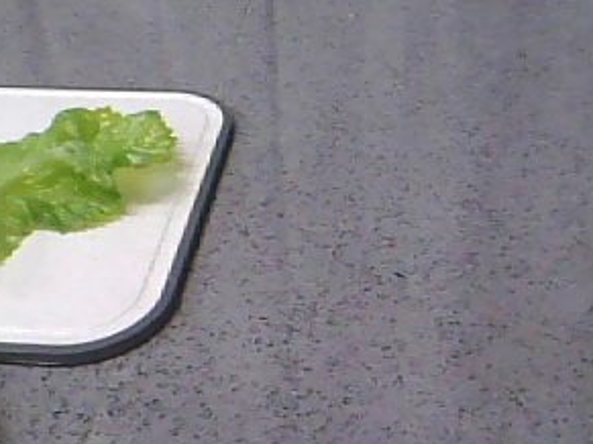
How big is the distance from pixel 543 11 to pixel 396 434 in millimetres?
437

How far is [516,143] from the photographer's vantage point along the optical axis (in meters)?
0.586

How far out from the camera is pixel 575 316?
1.506 ft

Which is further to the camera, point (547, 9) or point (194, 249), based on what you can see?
point (547, 9)

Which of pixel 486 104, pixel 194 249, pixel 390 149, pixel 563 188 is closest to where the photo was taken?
pixel 194 249

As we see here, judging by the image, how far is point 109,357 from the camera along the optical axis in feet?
1.455

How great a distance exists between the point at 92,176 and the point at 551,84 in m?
0.306

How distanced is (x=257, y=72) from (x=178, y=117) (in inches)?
3.34

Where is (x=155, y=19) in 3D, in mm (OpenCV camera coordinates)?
(-106, -153, 749)

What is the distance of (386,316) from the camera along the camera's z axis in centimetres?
46.2

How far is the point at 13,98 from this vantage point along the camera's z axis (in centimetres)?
63.6

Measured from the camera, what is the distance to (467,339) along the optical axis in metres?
0.448

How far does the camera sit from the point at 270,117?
62.1 centimetres

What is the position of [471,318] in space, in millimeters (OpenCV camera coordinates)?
(80, 44, 459)

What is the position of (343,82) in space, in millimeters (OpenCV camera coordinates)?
(31, -92, 656)

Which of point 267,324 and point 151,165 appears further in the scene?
point 151,165

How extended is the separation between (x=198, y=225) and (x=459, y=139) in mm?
171

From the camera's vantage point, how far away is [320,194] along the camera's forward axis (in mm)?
548

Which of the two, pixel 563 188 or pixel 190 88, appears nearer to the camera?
pixel 563 188

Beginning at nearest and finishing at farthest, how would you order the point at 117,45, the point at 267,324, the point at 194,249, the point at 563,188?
the point at 267,324, the point at 194,249, the point at 563,188, the point at 117,45

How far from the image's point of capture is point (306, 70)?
2.203 feet

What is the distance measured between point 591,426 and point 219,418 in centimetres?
14.9

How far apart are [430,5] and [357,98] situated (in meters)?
0.160
